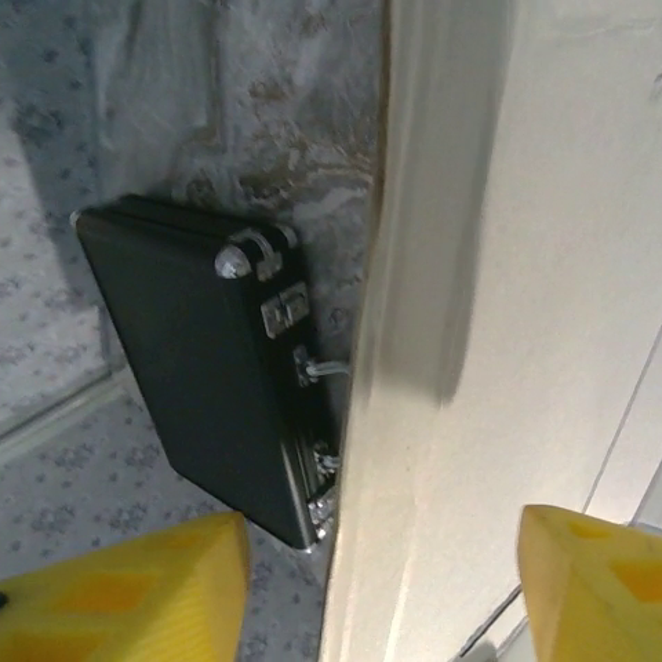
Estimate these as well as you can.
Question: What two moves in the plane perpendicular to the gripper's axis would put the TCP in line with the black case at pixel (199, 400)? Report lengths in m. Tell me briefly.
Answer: Shift 0.15 m left and 0.17 m down.

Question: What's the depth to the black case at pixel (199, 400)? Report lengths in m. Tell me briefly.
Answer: It's about 0.45 m away.

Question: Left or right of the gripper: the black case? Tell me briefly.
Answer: For the black case, it's left.

